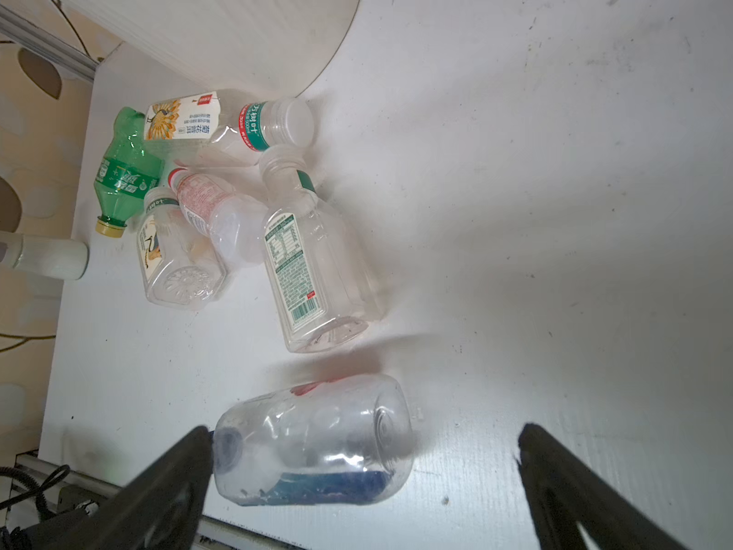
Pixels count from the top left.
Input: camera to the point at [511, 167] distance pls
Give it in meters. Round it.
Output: 0.20 meters
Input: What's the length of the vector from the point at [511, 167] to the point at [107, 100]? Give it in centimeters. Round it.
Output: 74 centimeters
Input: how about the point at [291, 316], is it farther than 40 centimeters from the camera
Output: nope
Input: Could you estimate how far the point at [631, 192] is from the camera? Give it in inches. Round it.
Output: 7 inches
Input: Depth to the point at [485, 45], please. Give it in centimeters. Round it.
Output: 22 centimeters
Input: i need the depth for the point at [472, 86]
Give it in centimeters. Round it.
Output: 22 centimeters
